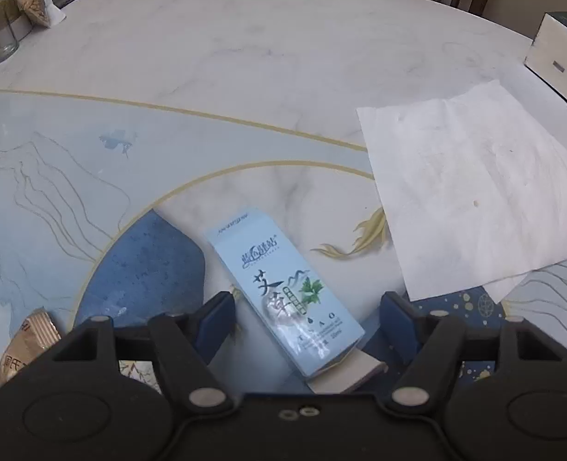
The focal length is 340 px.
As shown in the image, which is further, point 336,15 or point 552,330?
point 336,15

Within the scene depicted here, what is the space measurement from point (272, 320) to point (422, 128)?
0.569 feet

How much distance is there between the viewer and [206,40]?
29.4 cm

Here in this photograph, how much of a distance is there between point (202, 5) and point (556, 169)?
406 mm

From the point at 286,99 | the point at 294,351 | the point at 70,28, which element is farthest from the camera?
the point at 70,28

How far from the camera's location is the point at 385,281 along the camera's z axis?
0.576 feet

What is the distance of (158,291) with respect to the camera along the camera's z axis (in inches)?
6.99

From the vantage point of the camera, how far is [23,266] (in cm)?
18.5

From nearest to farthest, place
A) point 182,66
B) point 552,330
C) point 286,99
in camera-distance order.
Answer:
point 552,330 < point 286,99 < point 182,66

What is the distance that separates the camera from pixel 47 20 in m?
0.36

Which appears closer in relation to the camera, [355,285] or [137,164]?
[355,285]

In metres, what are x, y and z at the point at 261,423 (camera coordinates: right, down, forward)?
(-0.004, 0.033, 0.052)

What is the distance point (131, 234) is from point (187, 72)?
0.16 meters

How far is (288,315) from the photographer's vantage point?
13.7 centimetres

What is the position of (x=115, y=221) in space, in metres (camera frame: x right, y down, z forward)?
(-0.106, -0.005, 0.199)

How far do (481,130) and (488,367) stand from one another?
175 mm

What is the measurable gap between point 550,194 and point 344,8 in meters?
0.29

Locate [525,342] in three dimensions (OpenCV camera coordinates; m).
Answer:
(0.063, 0.030, 0.070)

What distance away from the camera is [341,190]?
0.20 metres

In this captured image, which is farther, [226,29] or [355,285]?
[226,29]

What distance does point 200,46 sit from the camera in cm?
29.0

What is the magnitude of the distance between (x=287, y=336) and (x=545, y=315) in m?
0.16

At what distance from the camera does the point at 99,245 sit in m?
0.19
